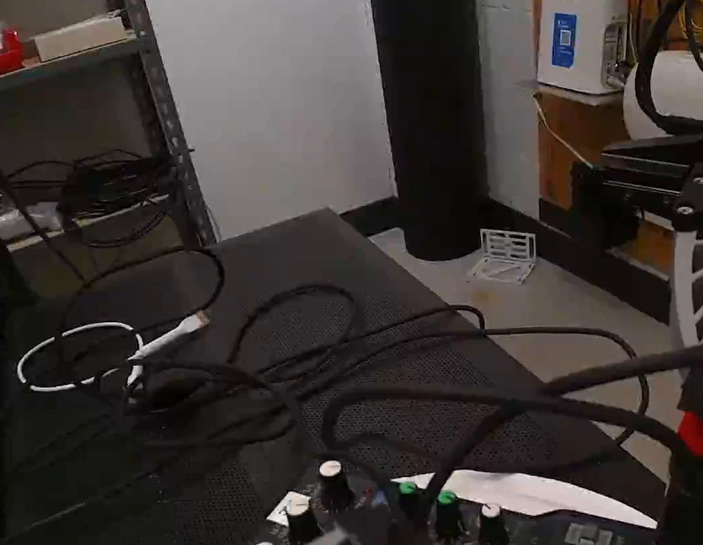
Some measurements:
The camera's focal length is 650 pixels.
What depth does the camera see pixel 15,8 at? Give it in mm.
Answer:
1499 mm
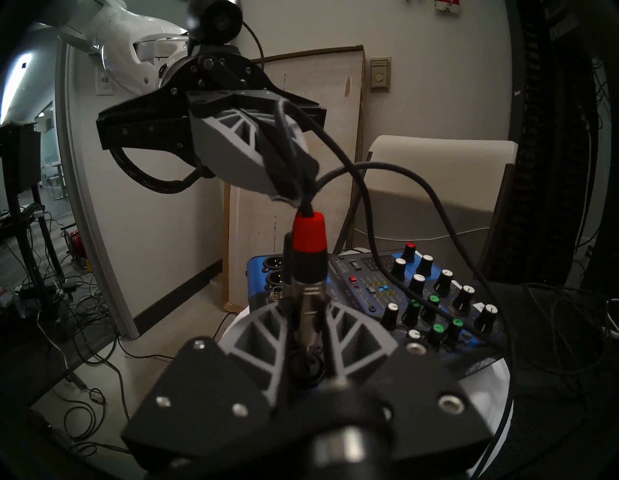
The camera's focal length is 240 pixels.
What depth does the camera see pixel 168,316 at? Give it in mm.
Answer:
1163 mm
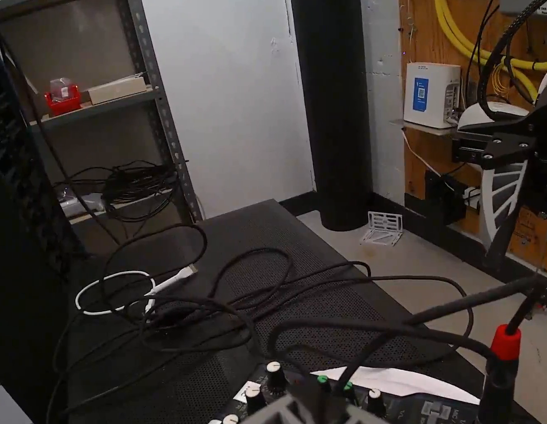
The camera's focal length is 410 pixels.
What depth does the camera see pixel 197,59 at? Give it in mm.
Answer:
1726 mm
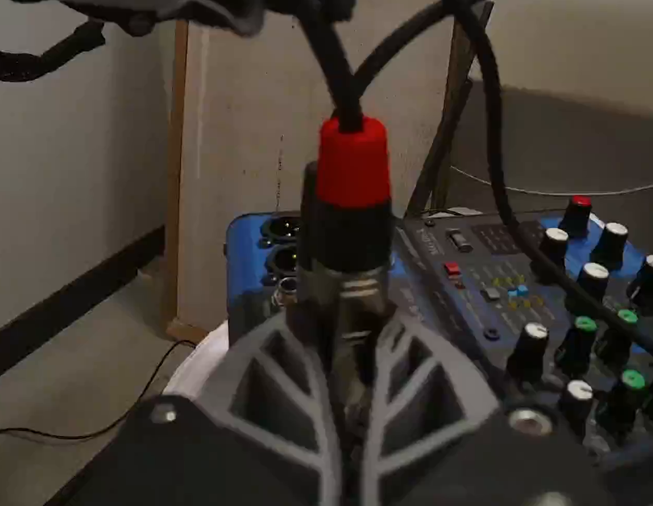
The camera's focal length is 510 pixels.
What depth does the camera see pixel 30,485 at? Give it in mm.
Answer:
916 mm
